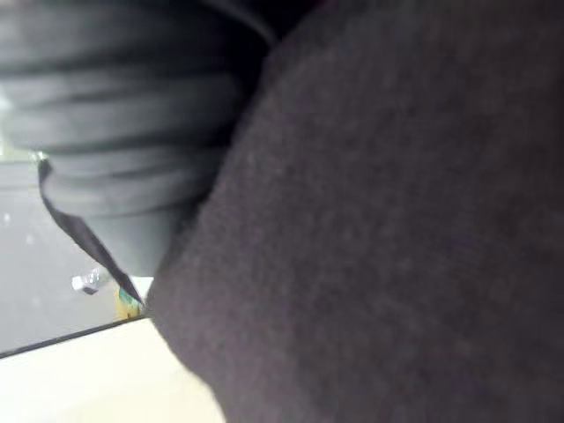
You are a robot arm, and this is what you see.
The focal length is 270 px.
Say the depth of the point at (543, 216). 4.5cm
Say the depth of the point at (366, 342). 5.3cm
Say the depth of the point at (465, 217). 5.0cm
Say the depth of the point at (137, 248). 6.2cm
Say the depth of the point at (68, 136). 4.3cm
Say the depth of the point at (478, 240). 4.9cm
